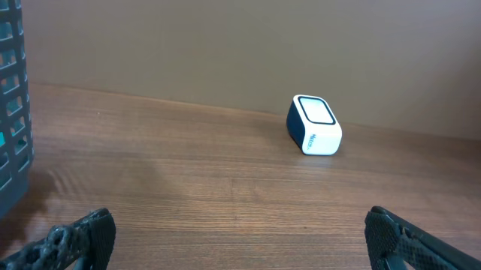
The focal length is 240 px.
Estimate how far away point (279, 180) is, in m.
0.417
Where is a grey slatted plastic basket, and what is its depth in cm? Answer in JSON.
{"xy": [16, 118], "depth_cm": 25.5}
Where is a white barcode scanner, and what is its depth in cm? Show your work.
Location: (313, 124)
Edges: (286, 124), (339, 124)
Size in pixels = 339 − 286 = 53 px
Physical size ≈ 11.3 cm
Distance from the camera = focal length × physical size / size in pixels = 240 × 11.3 / 53 = 51.2 cm
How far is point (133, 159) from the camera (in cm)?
39.1
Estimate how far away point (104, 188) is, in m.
0.327
